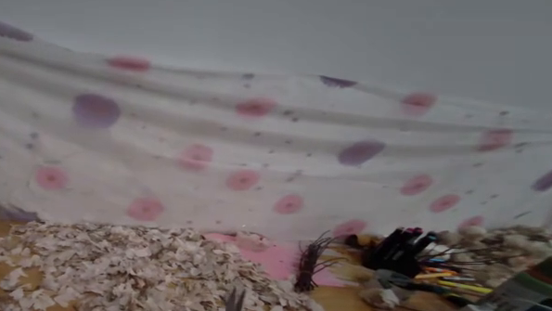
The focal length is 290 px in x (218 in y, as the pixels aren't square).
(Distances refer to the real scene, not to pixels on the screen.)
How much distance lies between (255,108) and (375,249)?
1.991 ft

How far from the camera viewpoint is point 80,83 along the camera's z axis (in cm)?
51.5

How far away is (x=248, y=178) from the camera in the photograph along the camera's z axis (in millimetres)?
781

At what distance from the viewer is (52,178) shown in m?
0.540

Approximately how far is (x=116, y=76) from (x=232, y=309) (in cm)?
54.1

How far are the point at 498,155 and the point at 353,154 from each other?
40.0 centimetres

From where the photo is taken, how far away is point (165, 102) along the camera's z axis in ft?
2.005

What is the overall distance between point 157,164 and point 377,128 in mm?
499

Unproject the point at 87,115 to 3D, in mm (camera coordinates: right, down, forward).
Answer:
(-344, -124, 539)

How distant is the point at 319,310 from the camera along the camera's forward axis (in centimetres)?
58.5

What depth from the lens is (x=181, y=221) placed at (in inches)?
29.44

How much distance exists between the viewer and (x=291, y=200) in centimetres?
88.4

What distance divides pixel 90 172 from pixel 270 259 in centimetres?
52.6

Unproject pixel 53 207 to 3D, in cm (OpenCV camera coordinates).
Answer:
(-49.0, 13.0, 56.2)

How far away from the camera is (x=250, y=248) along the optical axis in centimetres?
77.5

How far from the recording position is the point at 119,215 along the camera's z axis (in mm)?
653

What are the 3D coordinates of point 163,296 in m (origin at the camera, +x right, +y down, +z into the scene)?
(-0.160, 0.306, 0.426)
